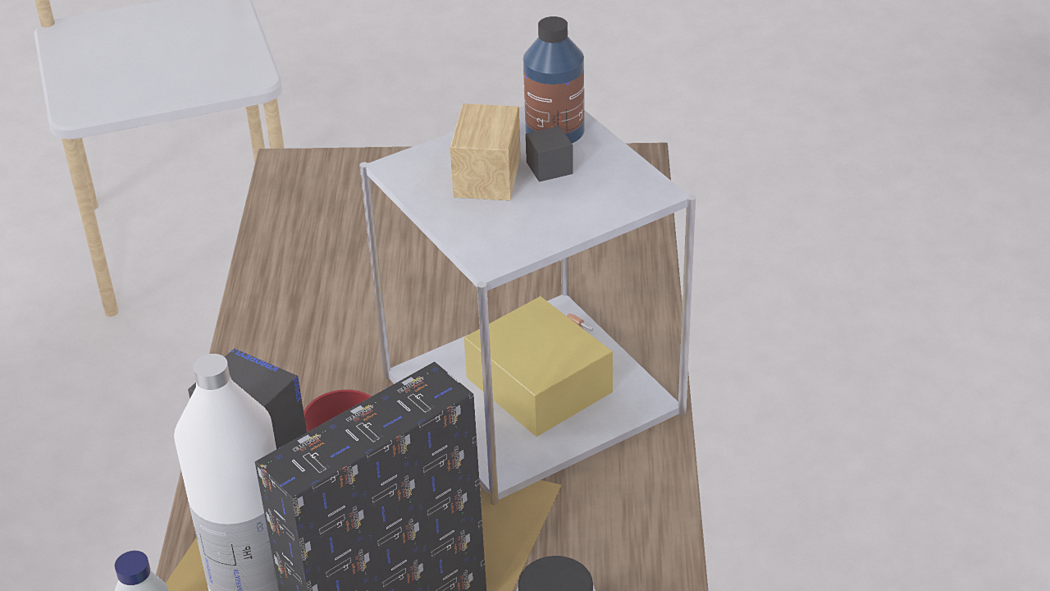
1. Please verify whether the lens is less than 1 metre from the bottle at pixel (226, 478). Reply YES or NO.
NO
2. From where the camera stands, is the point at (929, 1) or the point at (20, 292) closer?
the point at (20, 292)
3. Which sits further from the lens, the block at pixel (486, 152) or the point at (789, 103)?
the point at (789, 103)
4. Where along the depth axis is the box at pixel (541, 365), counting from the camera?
about 1.80 metres
